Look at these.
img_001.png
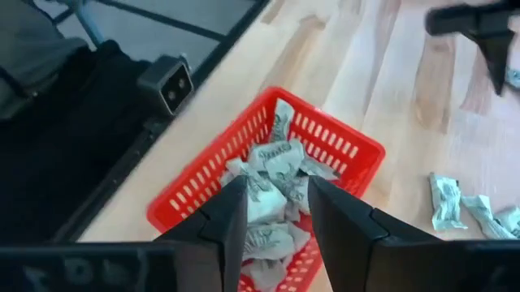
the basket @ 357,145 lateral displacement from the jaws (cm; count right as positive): 7.1
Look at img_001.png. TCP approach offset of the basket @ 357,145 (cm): 10.9
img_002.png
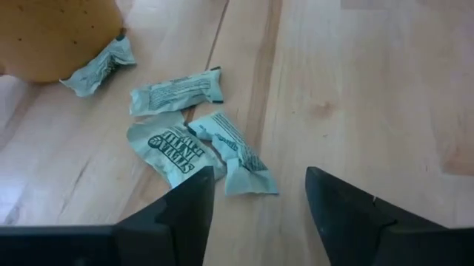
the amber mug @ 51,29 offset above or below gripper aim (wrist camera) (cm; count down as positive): -6.6
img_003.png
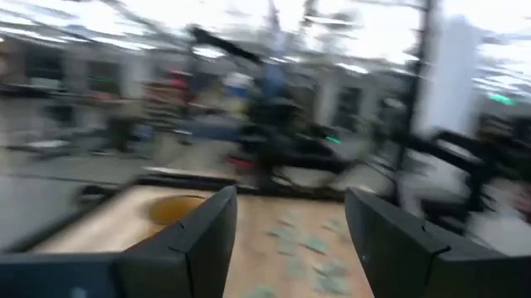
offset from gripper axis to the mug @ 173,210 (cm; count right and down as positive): [-15.9, 17.5]
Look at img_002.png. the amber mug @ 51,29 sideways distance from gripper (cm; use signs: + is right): -12.6
